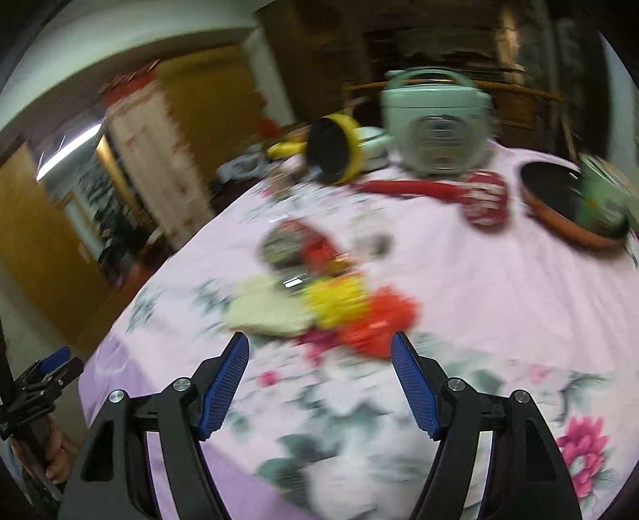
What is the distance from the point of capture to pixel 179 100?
1.341 m

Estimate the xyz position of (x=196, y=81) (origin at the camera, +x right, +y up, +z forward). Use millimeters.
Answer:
(-1051, 1605, 1397)

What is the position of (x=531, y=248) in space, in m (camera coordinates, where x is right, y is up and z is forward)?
(0.267, 0.030, 0.227)

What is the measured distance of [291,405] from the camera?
19.6cm

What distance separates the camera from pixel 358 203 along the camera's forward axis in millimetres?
416

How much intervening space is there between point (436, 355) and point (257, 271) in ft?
0.849

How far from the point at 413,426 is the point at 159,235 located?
3.324 metres

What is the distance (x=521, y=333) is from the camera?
173mm

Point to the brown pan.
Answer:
(559, 208)

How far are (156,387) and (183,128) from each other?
1.968 m

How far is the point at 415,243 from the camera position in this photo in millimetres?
290

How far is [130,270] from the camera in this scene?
9.894 ft

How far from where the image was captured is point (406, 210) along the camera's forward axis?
356mm

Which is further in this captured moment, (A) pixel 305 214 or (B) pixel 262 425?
(A) pixel 305 214

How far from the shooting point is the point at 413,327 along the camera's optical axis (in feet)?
0.714

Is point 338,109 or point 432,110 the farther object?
point 338,109

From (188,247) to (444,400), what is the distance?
52.6 cm

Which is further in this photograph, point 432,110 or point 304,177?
point 304,177
